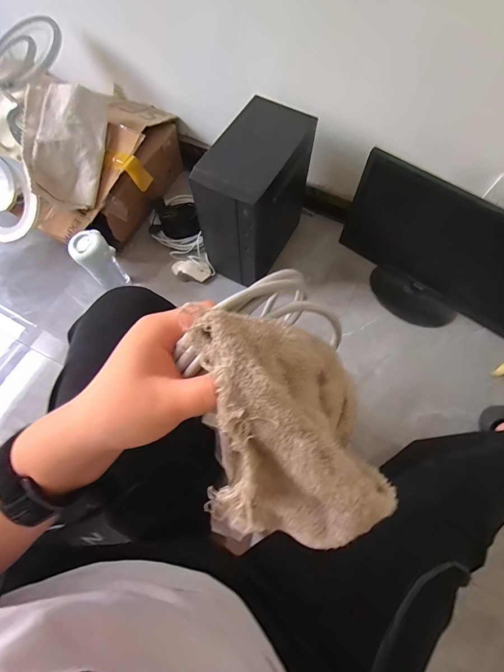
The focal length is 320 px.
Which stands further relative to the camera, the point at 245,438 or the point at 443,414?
the point at 443,414

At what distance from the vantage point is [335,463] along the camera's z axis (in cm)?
15.2

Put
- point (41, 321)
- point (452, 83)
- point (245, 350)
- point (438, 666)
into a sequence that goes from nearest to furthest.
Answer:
point (245, 350), point (438, 666), point (452, 83), point (41, 321)

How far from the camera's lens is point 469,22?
2.239 feet

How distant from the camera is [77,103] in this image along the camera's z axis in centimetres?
76.2

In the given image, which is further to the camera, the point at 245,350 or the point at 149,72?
the point at 149,72

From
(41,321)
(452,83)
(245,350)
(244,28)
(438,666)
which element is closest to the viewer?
(245,350)

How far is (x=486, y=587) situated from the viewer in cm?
70.2

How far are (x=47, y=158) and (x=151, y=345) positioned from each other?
806 mm

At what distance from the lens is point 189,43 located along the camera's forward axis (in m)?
1.05

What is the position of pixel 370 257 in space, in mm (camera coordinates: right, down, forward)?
(351, -231, 953)

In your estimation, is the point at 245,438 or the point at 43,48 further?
the point at 43,48

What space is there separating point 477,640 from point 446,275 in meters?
0.85

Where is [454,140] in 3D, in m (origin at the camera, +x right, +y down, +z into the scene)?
(0.506, -0.488, 0.805)

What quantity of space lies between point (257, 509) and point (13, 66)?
106.0 cm

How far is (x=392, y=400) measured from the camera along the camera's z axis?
0.83 metres

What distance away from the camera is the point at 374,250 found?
94.1 centimetres

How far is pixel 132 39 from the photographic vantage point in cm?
92.5

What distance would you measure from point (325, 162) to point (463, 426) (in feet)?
2.55

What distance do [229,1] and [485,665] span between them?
6.138 ft

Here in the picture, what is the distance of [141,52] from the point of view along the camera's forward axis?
957 mm

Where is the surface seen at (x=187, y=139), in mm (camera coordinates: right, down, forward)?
(-206, -626, 1026)

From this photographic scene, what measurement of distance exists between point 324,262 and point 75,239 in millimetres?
663
